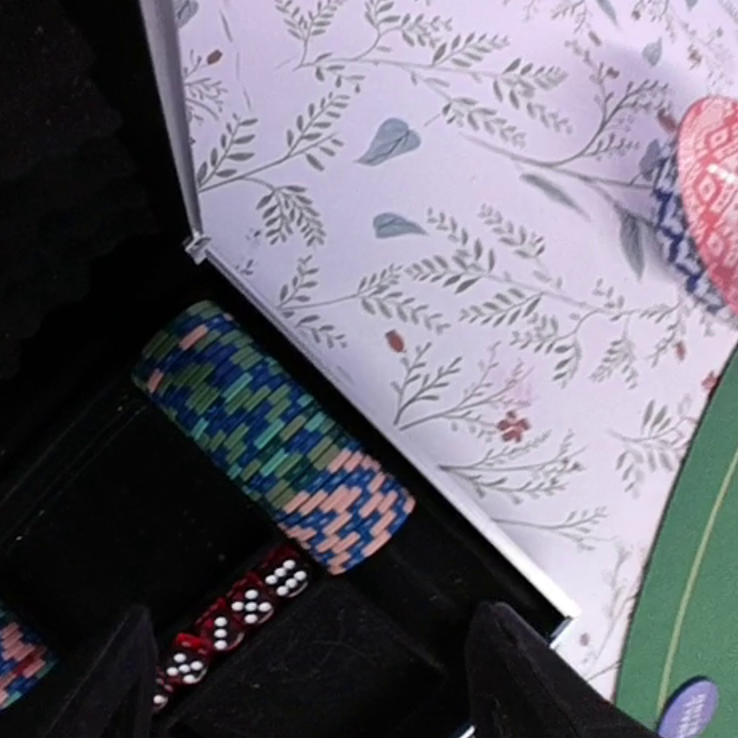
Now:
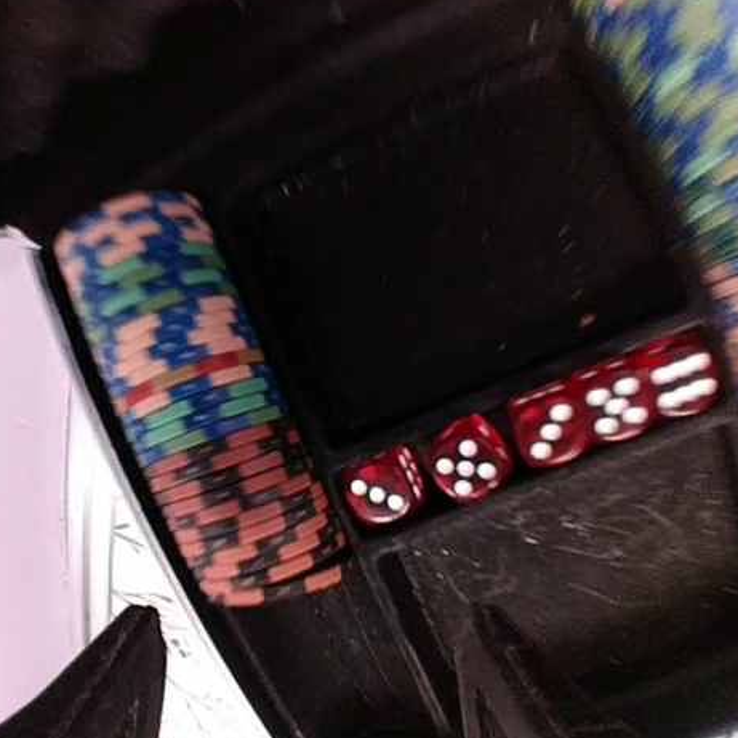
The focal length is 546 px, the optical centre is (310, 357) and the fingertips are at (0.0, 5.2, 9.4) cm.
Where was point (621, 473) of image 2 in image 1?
[289, 629]
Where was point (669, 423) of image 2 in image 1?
[291, 601]
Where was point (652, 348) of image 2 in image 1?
[260, 565]
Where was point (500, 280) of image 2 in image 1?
[159, 552]
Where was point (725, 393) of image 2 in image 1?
[316, 573]
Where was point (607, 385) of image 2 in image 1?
[241, 596]
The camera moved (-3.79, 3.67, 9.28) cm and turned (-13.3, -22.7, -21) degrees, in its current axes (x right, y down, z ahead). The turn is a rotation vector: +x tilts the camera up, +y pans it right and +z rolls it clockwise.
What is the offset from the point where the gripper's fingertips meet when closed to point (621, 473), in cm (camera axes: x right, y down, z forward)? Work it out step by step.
In image 1: (289, 629)
Lens distortion: too large to triangulate
Depth: about 12.3 cm
Right of the camera: about 8.0 cm
Down from the camera: about 3.0 cm
Offset = (right, down, depth) - fingertips = (8.0, 3.0, 12.3) - (0.0, 5.2, 9.4) = (8.0, -2.2, 2.9) cm
Between the fingers? no
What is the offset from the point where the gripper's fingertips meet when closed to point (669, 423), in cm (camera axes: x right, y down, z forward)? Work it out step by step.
In image 1: (291, 601)
Lens distortion: too large to triangulate
Depth: about 11.1 cm
Right of the camera: about 8.6 cm
Down from the camera: about 1.6 cm
Offset = (right, down, depth) - fingertips = (8.6, 1.6, 11.1) - (0.0, 5.2, 9.4) = (8.6, -3.6, 1.7) cm
Between the fingers? no
